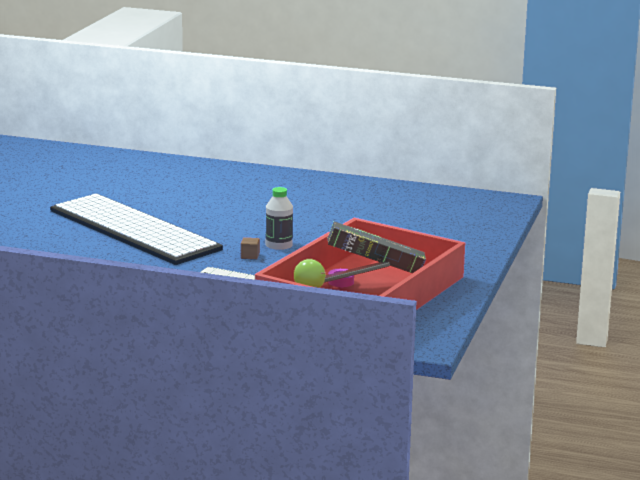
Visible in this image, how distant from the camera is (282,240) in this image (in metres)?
3.534

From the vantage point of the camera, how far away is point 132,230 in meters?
3.583

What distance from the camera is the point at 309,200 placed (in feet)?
12.576

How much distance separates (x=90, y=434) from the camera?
2843 millimetres

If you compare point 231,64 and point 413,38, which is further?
point 413,38

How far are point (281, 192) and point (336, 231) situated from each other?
0.247 metres

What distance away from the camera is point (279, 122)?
4023 millimetres

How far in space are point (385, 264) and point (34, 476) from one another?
81.0 centimetres

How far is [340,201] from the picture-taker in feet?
12.568

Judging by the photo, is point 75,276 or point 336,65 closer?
point 75,276

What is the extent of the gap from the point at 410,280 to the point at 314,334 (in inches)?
22.96

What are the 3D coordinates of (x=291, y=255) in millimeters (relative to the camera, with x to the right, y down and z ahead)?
(-56, 31, 3304)

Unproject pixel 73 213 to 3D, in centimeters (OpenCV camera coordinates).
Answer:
(-54.1, -5.8, 368.4)

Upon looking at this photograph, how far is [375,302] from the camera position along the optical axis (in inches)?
102.47

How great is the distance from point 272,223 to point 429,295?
0.417m

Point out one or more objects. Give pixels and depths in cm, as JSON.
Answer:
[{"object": "bottle", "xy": [279, 220], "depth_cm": 351.7}, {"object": "cube", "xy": [250, 248], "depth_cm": 347.6}]

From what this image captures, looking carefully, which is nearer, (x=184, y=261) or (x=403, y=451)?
(x=403, y=451)

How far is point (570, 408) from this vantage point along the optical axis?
15.692ft
